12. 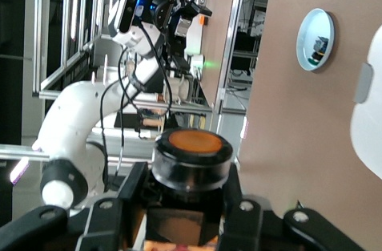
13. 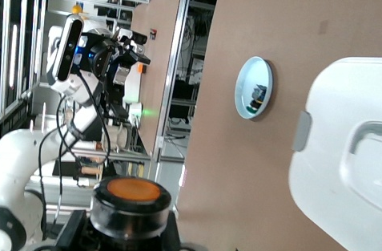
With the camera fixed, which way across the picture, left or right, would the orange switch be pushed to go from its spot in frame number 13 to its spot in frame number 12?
Right.
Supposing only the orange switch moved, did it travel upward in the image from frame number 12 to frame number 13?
No.
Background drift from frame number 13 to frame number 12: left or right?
Right.
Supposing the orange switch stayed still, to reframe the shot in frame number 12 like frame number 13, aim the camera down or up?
Up.
